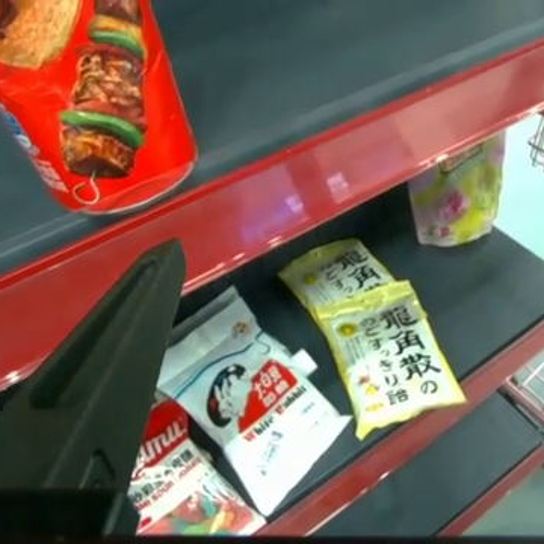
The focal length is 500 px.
The z-distance from the camera to the yellow packet seen at (390, 360) is 60.9 cm.
The real width of the yellow packet seen at (390, 360) is roughly 12.4 cm.
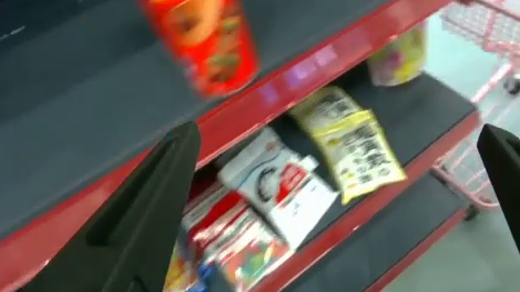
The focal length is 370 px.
The z-distance from the camera to the yellow packet seen at (365, 168) is 73.7 cm.
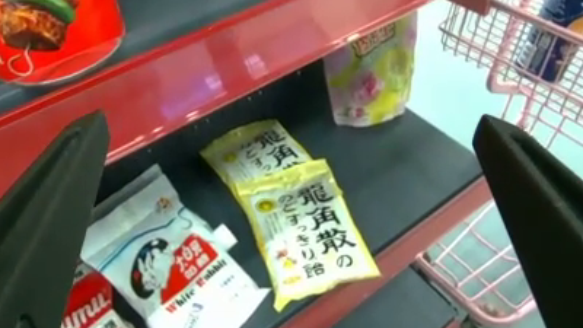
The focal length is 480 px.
The z-distance from the camera to the yellow packet seen at (309, 239) is 60.6 cm.
